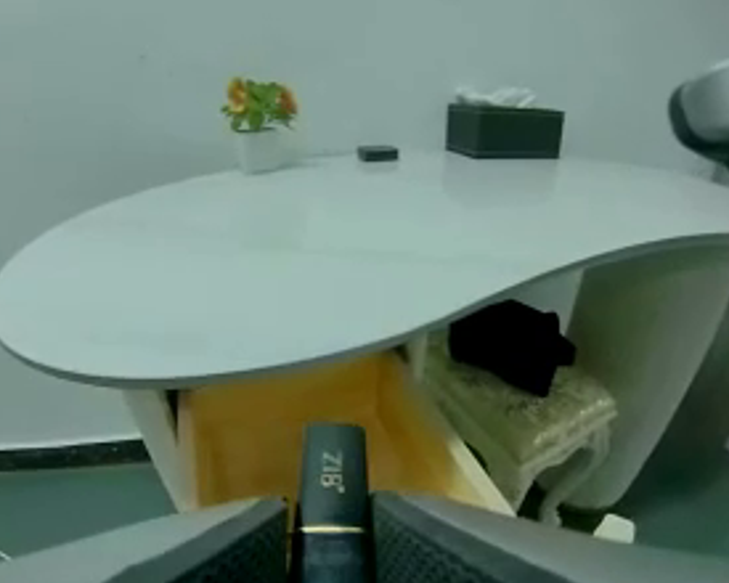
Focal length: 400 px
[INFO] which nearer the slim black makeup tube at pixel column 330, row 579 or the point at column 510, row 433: The slim black makeup tube at pixel column 330, row 579.
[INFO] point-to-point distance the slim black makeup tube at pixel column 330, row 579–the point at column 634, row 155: 124.3cm.
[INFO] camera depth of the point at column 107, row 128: 63.0cm.
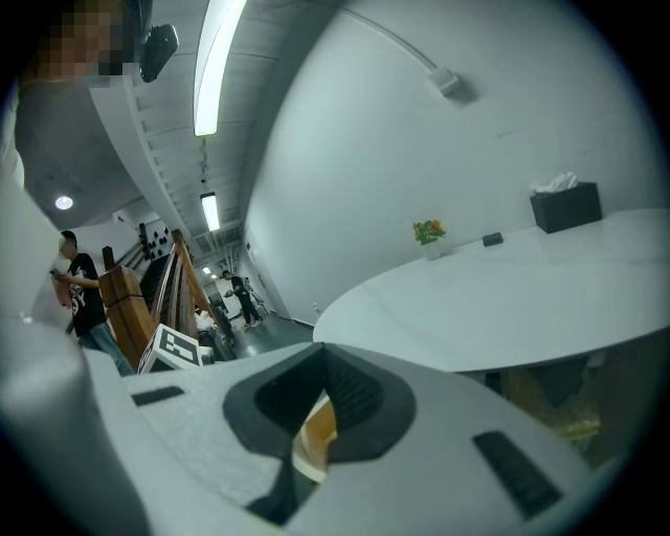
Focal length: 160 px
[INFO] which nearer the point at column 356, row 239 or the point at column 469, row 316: The point at column 469, row 316.
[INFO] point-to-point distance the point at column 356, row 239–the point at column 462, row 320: 79.8cm.
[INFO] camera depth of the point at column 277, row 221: 175.2cm.
